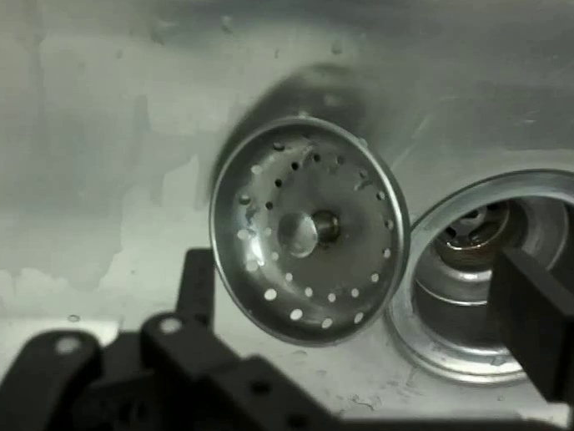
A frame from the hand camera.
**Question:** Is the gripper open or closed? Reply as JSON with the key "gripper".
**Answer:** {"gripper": "open"}

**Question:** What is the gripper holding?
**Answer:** Nothing

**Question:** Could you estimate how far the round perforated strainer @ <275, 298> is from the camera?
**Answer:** 9.5 inches

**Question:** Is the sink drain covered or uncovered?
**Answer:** The sink drain is uncovered.

